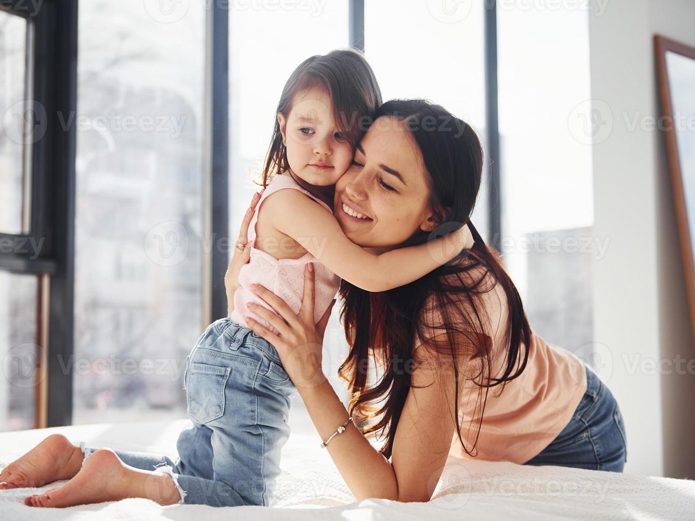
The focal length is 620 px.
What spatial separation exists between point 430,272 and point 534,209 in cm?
212

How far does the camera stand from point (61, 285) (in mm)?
2583

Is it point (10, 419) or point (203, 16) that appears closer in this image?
point (10, 419)

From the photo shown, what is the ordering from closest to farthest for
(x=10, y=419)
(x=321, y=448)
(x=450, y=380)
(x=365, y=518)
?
(x=365, y=518) → (x=450, y=380) → (x=321, y=448) → (x=10, y=419)

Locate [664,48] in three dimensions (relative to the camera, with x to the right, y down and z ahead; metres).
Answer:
(1.40, -0.94, 2.73)

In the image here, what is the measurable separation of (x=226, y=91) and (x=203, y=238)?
0.71 m

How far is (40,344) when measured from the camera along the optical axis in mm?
2598

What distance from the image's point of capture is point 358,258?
1.15m

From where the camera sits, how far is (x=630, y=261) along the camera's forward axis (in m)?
2.69

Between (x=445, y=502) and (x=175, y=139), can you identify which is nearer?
(x=445, y=502)

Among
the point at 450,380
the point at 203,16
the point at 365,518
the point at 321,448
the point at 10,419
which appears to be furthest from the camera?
the point at 203,16

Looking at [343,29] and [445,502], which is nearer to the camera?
[445,502]

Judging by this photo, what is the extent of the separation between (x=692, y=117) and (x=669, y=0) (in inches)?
21.9

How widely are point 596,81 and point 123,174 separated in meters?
2.19

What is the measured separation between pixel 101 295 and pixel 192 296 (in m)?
0.41

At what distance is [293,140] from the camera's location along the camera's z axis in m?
1.28

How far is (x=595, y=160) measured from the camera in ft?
9.09

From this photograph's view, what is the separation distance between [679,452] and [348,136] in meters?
2.24

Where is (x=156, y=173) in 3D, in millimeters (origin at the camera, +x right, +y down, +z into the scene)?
(-892, -405, 2864)

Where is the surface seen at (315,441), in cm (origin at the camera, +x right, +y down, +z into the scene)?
(-9, 48, 163)

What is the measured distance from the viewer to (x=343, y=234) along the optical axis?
1.19m

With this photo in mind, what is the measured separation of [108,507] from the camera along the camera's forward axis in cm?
89

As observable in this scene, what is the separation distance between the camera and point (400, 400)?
3.97ft
